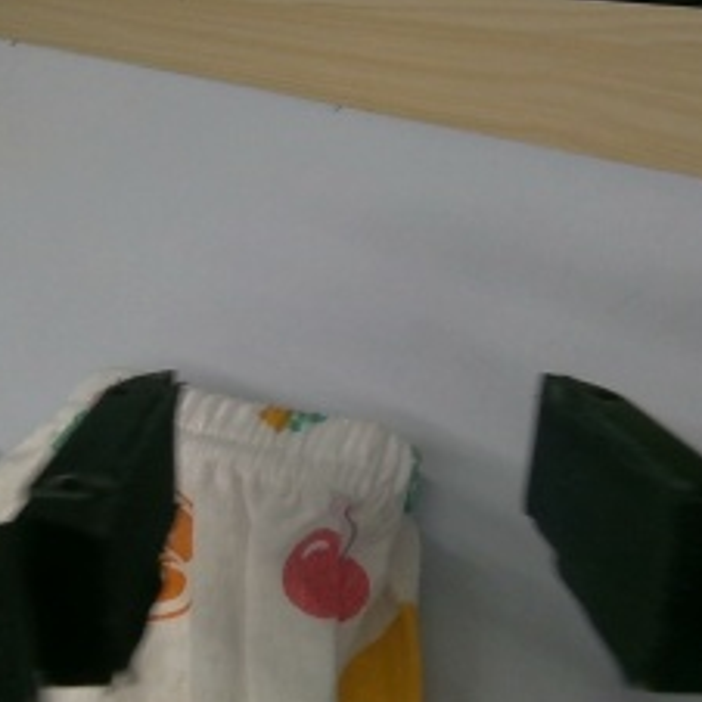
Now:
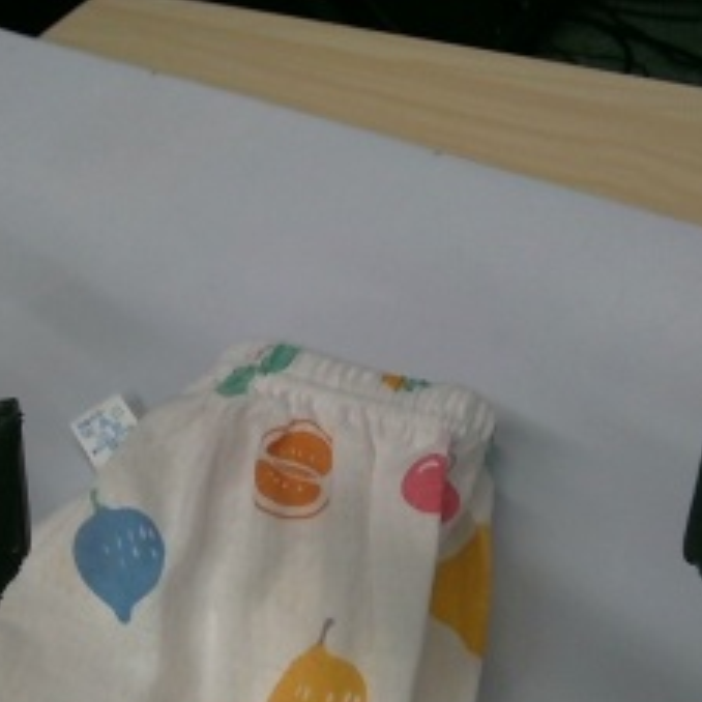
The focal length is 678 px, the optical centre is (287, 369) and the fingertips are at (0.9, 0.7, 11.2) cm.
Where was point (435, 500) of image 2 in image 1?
[328, 597]
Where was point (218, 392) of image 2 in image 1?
[55, 449]
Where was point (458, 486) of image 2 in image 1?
[364, 561]
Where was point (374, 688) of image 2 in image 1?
out of view
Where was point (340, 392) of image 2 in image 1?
[204, 440]
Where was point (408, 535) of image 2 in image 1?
[294, 650]
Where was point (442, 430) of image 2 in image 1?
[336, 489]
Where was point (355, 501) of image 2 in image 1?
[225, 601]
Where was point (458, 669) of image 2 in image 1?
out of view
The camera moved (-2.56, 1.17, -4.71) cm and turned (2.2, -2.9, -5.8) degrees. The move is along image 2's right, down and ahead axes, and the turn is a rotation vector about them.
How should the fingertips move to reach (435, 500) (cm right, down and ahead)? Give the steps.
Same point in image 1: (328, 597)
Lens distortion: small
Corrected for the turn = (328, 597) rotated by (-2.2, 2.9, 5.8) degrees = (338, 632)
Disparity in y = 632 - 500 = 132 px
Pixels from centre = 632 - 369 = 263 px
Depth = (focal length * move down - pixels from centre * move ahead) / disparity = (678 * 1.17 - 263 * (-4.71)) / 132 = (793.26 - (-1238.73)) / 132 = 2031.99 / 132 = 15.4 cm
Right of the camera = (x - centre x) * depth / focal length = (435 - 287) * 15.4 / 678 = 3.4 cm
Down from the camera = (y - centre y) * depth / focal length = (500 - 369) * 15.4 / 678 = 3.0 cm
Offset = (right, down, depth) - fingertips = (3.4, 3.0, 15.4) - (0.9, 0.7, 11.2) = (2.5, 2.3, 4.2) cm
Between the fingers? no
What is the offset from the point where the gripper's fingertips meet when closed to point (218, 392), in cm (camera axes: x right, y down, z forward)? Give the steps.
Same point in image 1: (55, 449)
Lens distortion: small
Corrected for the turn = (55, 449) rotated by (-2.2, 2.9, 5.8) degrees = (84, 452)
Disparity in x = 84 - 218 = -134 px
Pixels from centre = 84 - 287 = -203 px
Depth = (focal length * move right - pixels from centre * move ahead) / disparity = (678 * (-2.56) - (-203) * (-4.71)) / (-134) = (-1735.68 - 956.13) / (-134) = -2691.81 / (-134) = 20.1 cm
Right of the camera = (x - centre x) * depth / focal length = (218 - 287) * 20.1 / 678 = -2.0 cm
Down from the camera = (y - centre y) * depth / focal length = (392 - 369) * 20.1 / 678 = 0.7 cm
Offset = (right, down, depth) - fingertips = (-2.0, 0.7, 20.1) - (0.9, 0.7, 11.2) = (-2.9, 0.0, 8.9) cm
Between the fingers? no
